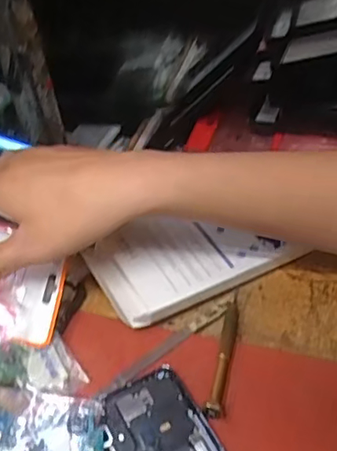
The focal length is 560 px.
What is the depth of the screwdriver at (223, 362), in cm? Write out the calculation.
Edge pixels: (235, 293), (212, 418)
Actual size across the line of sight ≈ 8.8 cm
Size in pixels = √((235 − 212)² + (418 − 293)²) = 127 px
Distance = focal length × actual size / size in pixels = 560 × 8.8 / 127 = 38.8 cm
